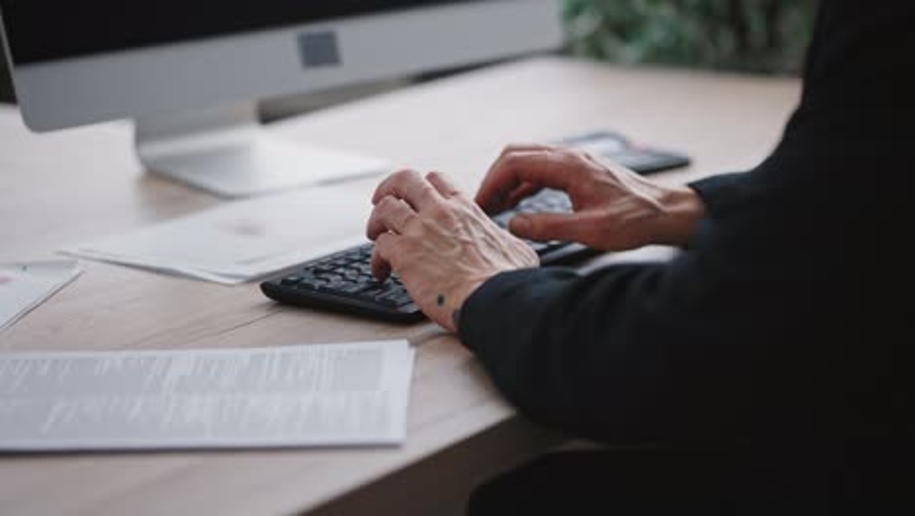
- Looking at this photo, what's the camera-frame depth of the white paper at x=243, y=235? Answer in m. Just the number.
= 1.31
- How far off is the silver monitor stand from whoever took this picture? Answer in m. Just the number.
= 1.55
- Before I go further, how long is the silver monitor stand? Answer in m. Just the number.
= 0.23
